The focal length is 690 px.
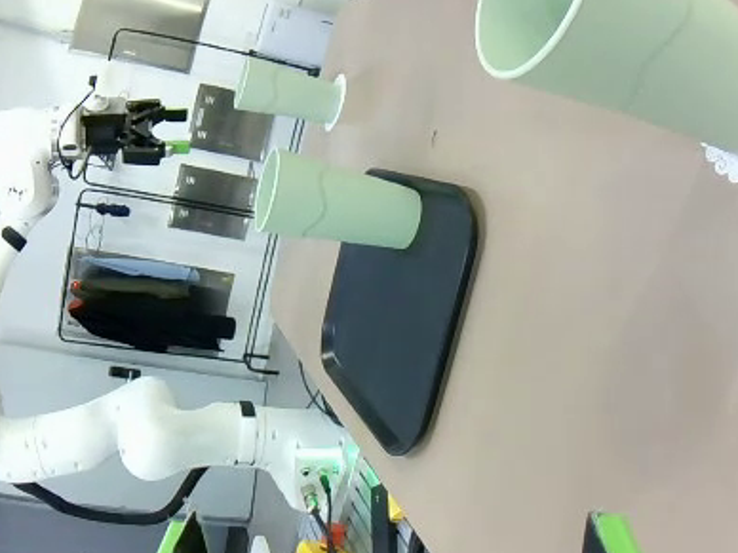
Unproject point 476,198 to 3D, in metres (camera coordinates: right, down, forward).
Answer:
(0.096, -0.070, 0.610)

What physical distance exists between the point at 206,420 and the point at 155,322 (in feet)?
11.52

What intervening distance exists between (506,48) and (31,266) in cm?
442.8

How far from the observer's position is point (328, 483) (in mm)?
1133

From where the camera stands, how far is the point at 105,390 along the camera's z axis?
4.36m

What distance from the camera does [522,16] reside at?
0.31 m

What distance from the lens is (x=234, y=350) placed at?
4608 millimetres

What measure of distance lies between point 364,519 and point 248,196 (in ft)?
11.85

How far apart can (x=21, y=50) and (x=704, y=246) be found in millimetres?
4517

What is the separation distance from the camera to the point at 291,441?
3.735 feet

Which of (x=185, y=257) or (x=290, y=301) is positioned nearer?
(x=290, y=301)

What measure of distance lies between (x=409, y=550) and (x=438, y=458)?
38.1cm

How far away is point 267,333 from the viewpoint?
183.15 inches

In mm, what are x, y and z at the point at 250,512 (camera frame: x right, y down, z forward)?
(-883, 1719, 4805)

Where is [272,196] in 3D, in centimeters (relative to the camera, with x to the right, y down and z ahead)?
(-9.0, -7.6, 64.3)

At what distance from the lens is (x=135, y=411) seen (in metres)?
1.04

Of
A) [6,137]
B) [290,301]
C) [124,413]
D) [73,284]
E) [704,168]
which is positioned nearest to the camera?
[704,168]

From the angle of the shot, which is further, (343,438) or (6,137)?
(343,438)

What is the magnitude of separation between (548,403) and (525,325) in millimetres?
69

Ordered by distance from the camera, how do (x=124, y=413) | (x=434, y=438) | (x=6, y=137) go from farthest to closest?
(x=124, y=413) > (x=6, y=137) > (x=434, y=438)

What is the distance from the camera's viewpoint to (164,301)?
4.42 metres

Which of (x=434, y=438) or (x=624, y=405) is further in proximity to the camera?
(x=434, y=438)

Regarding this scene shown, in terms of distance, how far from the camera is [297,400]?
4.01 metres
